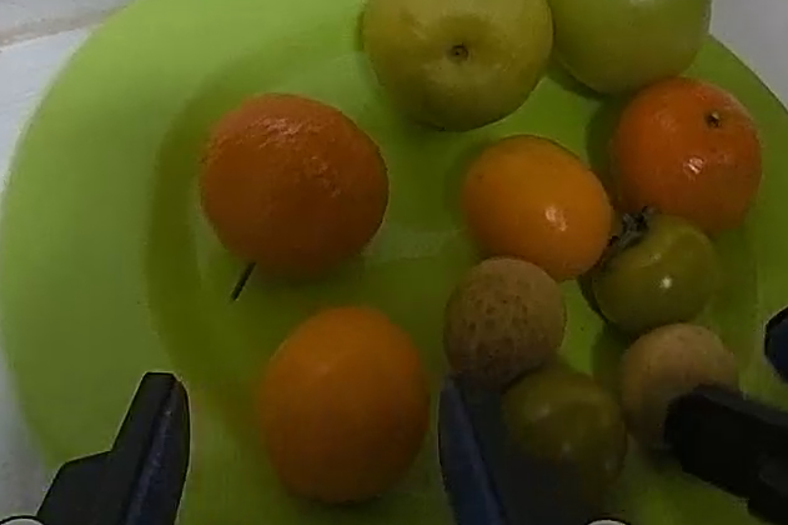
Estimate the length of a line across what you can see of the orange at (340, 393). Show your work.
Actual size ≈ 3.6 cm
Edge pixels: (338, 306), (344, 504)
Apparent size = √((344 − 338)² + (504 − 306)²) = 198 px
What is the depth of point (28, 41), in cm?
23.0
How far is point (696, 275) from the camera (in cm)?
15.6
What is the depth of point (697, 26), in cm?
18.6
